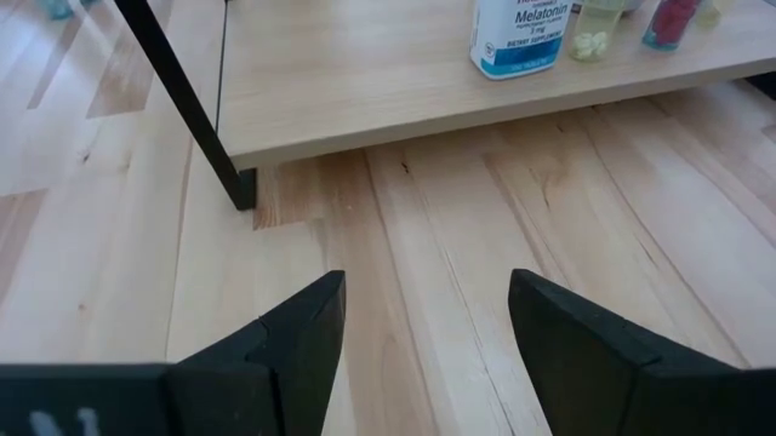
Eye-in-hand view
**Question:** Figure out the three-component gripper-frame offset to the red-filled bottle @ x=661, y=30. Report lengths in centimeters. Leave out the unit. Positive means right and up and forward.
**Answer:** (16.1, 8.1, 18.9)

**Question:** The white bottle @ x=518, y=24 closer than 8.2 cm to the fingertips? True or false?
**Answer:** False.

